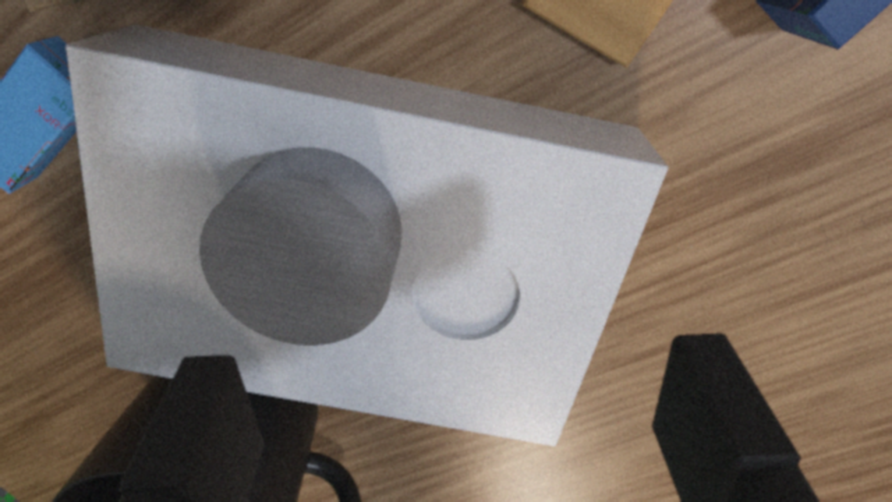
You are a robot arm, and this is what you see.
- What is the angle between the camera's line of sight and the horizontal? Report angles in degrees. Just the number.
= 61
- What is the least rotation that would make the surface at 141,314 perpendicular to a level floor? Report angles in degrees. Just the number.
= 90
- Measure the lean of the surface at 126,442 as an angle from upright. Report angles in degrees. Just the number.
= 2
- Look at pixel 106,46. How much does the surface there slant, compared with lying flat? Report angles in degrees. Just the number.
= 88
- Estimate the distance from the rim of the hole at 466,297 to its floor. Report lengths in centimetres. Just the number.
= 0.3
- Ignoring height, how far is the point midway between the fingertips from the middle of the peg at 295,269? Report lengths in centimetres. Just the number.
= 4.9
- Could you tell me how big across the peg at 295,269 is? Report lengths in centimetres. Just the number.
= 5.4
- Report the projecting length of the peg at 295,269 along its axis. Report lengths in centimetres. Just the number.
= 2.5
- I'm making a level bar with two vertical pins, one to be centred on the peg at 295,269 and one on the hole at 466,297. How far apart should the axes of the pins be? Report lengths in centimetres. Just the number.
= 5.4
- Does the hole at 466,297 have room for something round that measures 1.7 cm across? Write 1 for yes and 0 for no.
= 1
